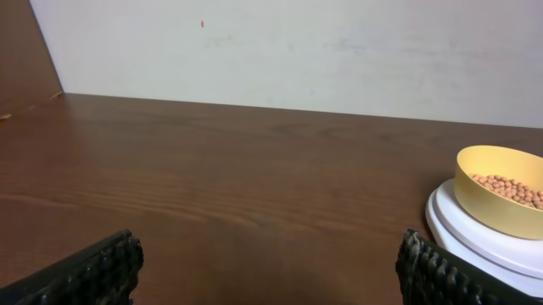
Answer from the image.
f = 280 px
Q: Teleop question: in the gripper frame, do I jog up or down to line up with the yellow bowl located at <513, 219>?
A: down
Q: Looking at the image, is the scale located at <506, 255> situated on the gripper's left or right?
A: right
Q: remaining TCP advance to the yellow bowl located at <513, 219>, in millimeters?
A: 130
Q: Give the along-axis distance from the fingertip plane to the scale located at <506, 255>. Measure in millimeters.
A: 114
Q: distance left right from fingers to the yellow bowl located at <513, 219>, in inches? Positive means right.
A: +8.8
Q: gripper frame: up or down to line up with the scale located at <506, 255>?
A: down
